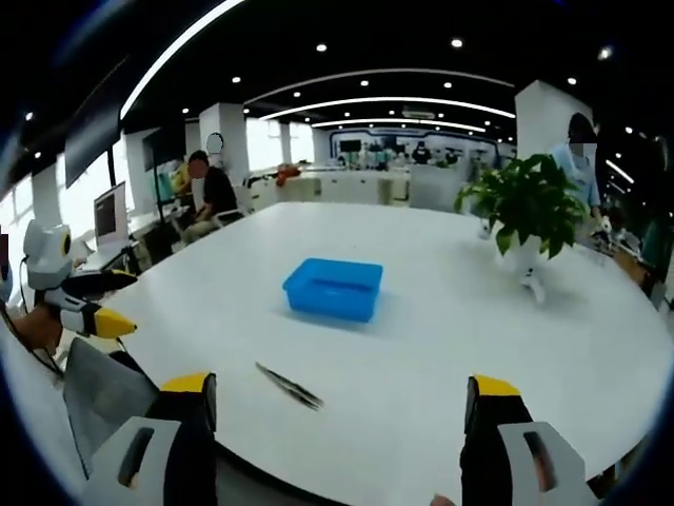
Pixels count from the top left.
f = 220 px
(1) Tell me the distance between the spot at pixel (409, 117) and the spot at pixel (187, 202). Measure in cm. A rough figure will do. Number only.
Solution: 526
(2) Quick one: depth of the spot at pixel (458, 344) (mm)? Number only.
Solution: 309
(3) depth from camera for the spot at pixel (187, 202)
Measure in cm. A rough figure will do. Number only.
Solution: 201
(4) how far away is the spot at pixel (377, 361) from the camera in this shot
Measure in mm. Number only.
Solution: 299
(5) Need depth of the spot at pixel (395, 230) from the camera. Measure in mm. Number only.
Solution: 775
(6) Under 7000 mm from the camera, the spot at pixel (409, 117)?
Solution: Yes.
